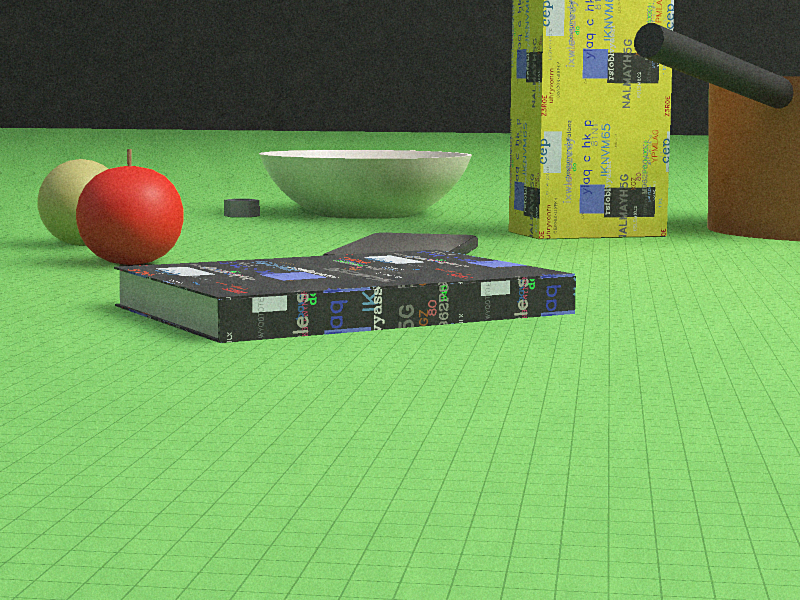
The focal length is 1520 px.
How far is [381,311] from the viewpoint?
25.94 inches

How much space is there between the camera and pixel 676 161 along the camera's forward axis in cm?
233.8

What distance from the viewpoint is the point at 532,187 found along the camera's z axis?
3.543 feet

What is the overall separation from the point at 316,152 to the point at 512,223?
282mm

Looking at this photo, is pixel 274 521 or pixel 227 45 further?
pixel 227 45

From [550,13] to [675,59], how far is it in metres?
0.129

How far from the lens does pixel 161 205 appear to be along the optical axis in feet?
2.878

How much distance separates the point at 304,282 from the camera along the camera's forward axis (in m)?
0.670

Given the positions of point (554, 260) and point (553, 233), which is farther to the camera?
point (553, 233)

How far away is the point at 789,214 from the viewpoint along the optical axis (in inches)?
42.33

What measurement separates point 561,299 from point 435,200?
552 millimetres

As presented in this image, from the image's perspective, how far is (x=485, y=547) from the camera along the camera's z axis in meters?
0.345

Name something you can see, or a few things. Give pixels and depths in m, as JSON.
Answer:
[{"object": "nut", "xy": [241, 208], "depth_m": 1.239}, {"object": "bowl", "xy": [365, 180], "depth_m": 1.194}]

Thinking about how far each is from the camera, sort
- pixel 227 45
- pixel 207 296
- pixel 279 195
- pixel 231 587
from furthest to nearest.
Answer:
pixel 227 45 → pixel 279 195 → pixel 207 296 → pixel 231 587

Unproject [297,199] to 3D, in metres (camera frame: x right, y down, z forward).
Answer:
(-0.084, -0.082, 1.243)

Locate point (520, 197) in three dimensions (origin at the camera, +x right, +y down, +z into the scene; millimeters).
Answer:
(87, -74, 1102)

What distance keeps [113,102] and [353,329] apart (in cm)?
349.9

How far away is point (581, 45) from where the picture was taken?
1.062m
